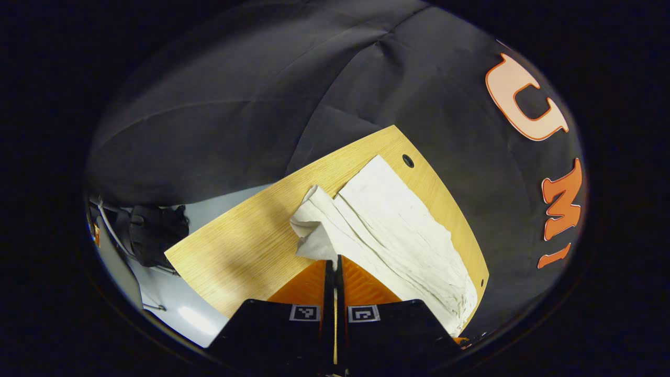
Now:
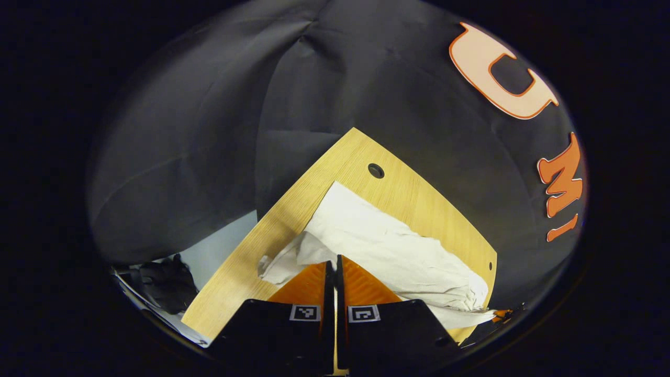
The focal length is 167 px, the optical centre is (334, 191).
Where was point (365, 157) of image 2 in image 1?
[401, 149]
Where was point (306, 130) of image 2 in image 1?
[356, 116]
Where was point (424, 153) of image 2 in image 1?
[448, 157]
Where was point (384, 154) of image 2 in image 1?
[415, 152]
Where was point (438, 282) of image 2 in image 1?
[443, 274]
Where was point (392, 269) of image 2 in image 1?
[410, 240]
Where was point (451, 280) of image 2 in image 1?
[453, 277]
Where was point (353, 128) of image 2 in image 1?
[393, 124]
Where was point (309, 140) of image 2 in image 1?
[355, 124]
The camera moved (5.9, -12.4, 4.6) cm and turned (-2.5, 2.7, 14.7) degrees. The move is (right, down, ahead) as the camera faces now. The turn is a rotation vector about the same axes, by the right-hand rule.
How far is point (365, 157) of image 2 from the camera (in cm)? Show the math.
Match in image 1: (401, 149)
Lens distortion: too large to triangulate
Estimated depth ≈ 47.1 cm
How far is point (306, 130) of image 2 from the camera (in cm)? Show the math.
Match in image 1: (356, 116)
Lens distortion: too large to triangulate
Estimated depth ≈ 49.5 cm
